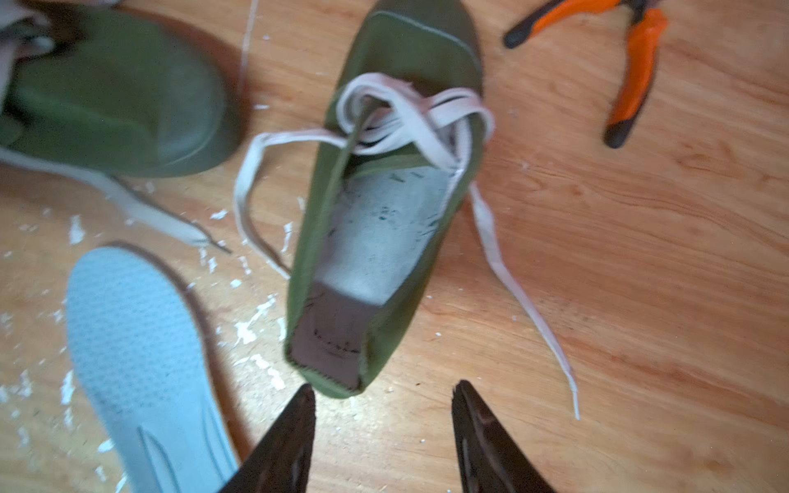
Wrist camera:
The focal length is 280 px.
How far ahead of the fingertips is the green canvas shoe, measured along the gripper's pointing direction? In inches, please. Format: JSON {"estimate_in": 4.8}
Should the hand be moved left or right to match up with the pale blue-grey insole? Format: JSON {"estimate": "left"}
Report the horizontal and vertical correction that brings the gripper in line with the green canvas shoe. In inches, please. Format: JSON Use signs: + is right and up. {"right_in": -0.4, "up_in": 0.1}
